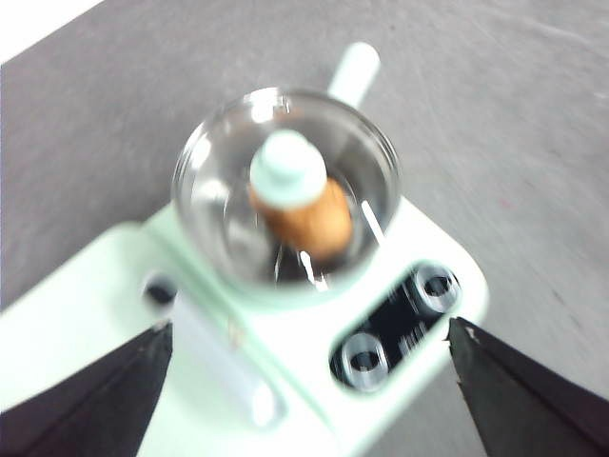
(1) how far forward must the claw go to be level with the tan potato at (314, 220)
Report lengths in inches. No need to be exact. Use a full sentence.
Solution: The approach depth from the fingertips to the tan potato at (314, 220) is about 7 inches.
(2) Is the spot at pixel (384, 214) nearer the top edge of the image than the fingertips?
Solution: Yes.
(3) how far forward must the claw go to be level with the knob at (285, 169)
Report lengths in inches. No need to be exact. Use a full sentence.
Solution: The approach depth from the fingertips to the knob at (285, 169) is about 6 inches.
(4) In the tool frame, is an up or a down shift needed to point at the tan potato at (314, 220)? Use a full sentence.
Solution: In the gripper frame, pointing straight at the tan potato at (314, 220) requires the gripper to move down.
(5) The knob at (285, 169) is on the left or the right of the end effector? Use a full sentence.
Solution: The side of the gripper that the knob at (285, 169) is on is the left.
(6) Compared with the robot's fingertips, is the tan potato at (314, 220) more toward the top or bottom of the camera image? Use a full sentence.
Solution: The tan potato at (314, 220) is closer to the top edge than the robot's fingertips.
